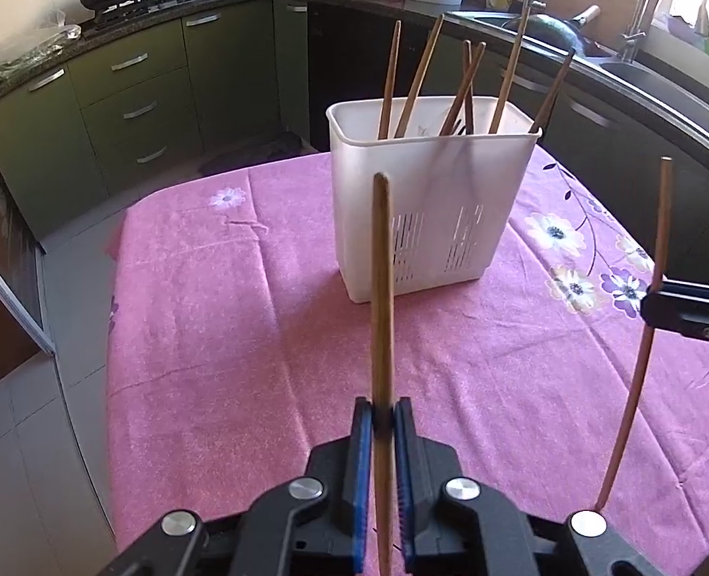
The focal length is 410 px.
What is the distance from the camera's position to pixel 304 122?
5.507 feet

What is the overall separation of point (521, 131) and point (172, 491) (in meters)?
0.362

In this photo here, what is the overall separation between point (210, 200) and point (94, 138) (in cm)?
131.5

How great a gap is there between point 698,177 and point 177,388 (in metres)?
0.863

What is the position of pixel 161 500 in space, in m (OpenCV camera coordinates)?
(-0.138, 0.145, 0.231)

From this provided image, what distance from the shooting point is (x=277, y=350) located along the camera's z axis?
0.315m

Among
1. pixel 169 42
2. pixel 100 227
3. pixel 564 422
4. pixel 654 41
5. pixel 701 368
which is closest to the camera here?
pixel 564 422

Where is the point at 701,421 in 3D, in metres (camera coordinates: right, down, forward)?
(0.324, 0.121, 0.258)

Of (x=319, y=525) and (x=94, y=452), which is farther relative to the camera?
(x=94, y=452)

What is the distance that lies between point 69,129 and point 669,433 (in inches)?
71.80

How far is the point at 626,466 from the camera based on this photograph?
0.242 meters

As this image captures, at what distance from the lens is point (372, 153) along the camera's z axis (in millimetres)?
228

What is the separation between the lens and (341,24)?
45.06 inches

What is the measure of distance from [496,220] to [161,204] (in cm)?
37.6

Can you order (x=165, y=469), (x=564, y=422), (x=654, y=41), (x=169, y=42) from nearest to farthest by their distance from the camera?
(x=165, y=469)
(x=564, y=422)
(x=654, y=41)
(x=169, y=42)

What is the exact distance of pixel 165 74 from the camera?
1321 millimetres

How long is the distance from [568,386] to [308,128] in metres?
1.630

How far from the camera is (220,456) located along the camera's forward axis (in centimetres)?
25.7

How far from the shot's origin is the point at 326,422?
27.6 centimetres

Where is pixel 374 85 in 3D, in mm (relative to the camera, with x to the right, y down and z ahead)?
(55, -658, 1194)

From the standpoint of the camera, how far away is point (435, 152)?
23.9cm

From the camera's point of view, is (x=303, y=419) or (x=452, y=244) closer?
(x=303, y=419)

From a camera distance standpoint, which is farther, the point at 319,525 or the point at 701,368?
the point at 701,368
